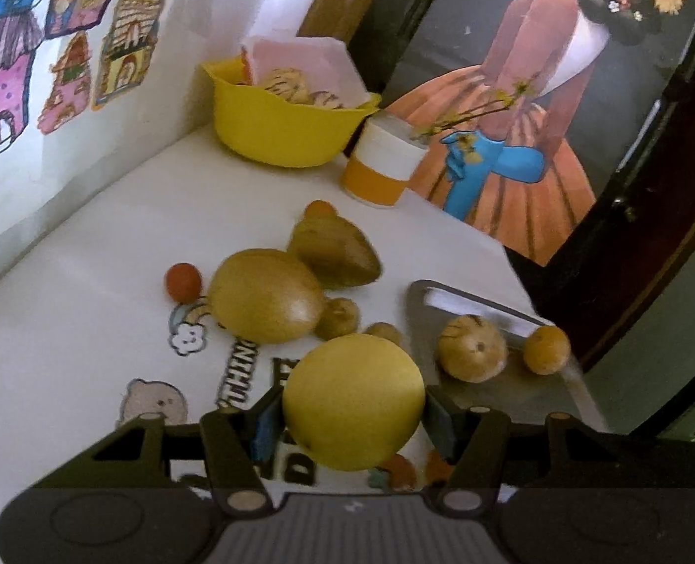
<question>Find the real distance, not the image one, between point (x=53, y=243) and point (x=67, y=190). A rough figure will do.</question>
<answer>4 centimeters</answer>
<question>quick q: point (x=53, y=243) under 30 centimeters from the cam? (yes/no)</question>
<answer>yes</answer>
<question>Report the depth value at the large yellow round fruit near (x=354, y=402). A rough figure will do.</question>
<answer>12 centimeters</answer>
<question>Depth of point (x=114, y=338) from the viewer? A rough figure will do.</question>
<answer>17 centimeters</answer>
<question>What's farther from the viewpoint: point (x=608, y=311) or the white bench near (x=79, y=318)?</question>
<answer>point (x=608, y=311)</answer>
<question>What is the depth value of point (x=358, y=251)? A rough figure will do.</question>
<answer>26 centimeters</answer>
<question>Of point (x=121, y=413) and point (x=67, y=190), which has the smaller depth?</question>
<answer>point (x=121, y=413)</answer>
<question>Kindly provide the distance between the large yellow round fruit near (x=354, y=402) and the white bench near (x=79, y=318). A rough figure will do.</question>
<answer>16 centimeters</answer>
